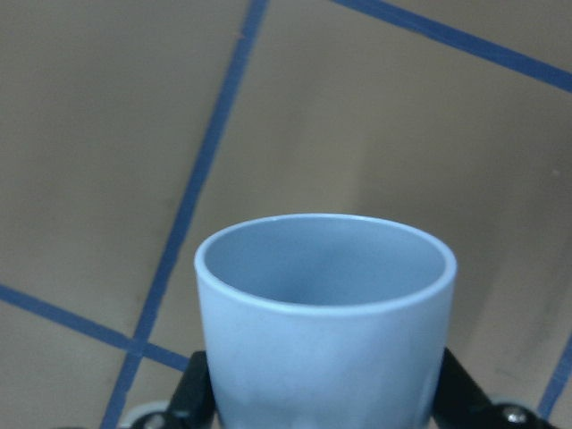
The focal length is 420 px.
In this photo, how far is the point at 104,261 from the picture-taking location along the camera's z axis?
252 millimetres

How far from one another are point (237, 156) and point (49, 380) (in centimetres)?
18.4

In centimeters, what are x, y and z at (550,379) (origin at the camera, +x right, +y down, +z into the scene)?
(15.7, 9.8, 24.7)

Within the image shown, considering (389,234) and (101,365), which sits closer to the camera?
(389,234)

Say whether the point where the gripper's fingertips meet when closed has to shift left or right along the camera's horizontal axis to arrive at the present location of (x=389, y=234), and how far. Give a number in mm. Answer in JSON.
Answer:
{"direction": "right", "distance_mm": 29}

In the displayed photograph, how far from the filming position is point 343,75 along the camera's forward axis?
237 mm

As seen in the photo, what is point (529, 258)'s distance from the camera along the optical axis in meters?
0.24

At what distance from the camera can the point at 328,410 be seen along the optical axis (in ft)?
0.36

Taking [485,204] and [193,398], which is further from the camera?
[485,204]

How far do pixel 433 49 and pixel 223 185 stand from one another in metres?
0.14

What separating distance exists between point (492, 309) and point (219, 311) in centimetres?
19.3

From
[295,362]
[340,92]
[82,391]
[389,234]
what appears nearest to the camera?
[295,362]

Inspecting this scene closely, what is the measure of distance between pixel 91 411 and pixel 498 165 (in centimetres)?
28.9

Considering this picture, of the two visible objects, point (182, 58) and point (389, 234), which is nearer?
point (389, 234)

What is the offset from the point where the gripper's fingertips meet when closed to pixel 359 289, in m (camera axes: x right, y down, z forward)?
(0.017, -0.028, 0.010)

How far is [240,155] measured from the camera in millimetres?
243

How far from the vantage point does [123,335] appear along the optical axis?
0.26m

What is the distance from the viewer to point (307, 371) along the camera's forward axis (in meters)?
0.10

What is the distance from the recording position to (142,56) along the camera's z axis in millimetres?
241

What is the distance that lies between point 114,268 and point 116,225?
0.086ft

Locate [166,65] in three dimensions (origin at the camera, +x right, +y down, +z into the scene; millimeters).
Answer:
(-70, -87, 241)

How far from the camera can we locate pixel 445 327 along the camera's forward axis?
168 mm

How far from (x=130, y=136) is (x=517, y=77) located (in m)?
0.23

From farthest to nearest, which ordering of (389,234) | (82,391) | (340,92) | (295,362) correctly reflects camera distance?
(82,391) → (340,92) → (389,234) → (295,362)

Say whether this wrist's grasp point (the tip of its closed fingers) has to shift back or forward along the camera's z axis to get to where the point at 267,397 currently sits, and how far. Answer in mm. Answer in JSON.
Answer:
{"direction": "back", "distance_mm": 49}

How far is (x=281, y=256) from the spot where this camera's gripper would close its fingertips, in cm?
4.5

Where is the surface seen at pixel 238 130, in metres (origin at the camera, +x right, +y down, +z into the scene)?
(-0.029, -0.050, 0.242)
